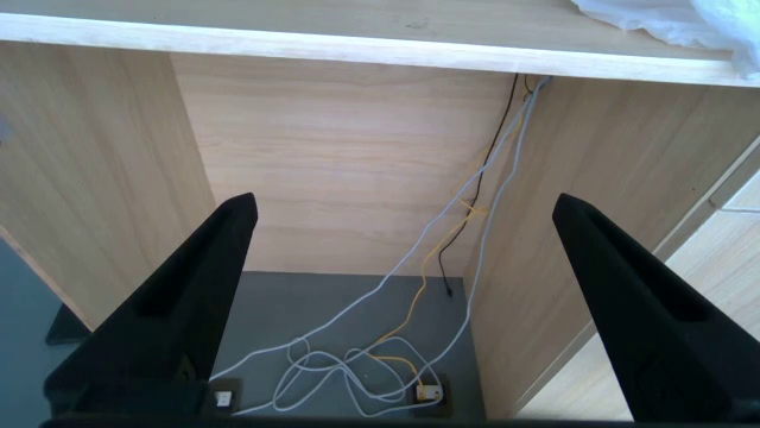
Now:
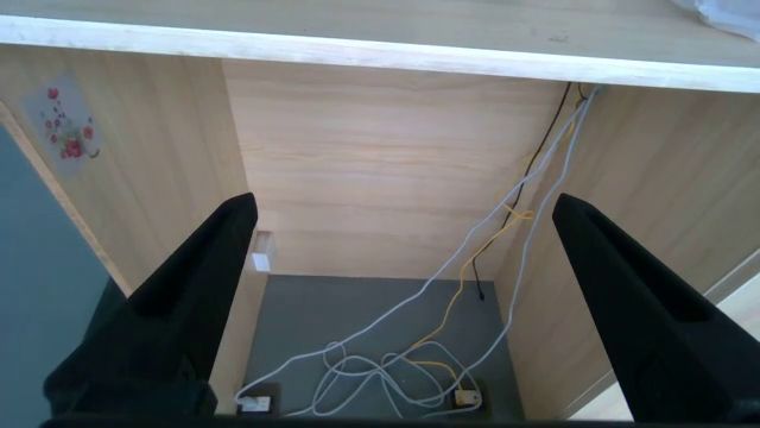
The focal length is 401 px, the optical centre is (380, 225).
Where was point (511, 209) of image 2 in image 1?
[470, 205]
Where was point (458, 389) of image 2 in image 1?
[419, 384]
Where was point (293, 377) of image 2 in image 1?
[255, 372]
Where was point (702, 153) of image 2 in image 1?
[624, 144]
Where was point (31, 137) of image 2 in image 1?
out of view
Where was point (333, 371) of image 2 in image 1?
[295, 366]
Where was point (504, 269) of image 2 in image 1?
[470, 265]
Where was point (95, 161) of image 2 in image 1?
[1, 148]
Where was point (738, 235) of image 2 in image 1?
[651, 224]
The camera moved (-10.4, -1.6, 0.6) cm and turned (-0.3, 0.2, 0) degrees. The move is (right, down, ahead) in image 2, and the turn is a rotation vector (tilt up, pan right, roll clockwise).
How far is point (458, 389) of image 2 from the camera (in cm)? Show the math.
In image 1: (419, 384)
Lens distortion: small
Corrected for the turn = (419, 384) rotated by (0.3, -0.2, 0) degrees = (418, 382)
Shift in x = 418 - 458 = -40 px
Pixels from centre = 418 - 380 = 38 px
Depth = (focal length · move right - pixels from centre · move ahead) / shift = (401 · (-10.4) - 38 · 0.6) / (-40) = (-4170.4 - 22.8) / (-40) = -4193.2 / (-40) = 104.8 cm
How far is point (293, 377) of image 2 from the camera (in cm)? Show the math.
In image 1: (255, 372)
Lens distortion: small
Corrected for the turn = (255, 372) rotated by (0.3, -0.2, 0) degrees = (254, 370)
Shift in x = 254 - 293 = -39 px
Pixels from centre = 254 - 380 = -126 px
Depth = (focal length · move right - pixels from centre · move ahead) / shift = (401 · (-10.4) - (-126) · 0.6) / (-39) = (-4170.4 - (-75.6)) / (-39) = -4094.8 / (-39) = 105.0 cm
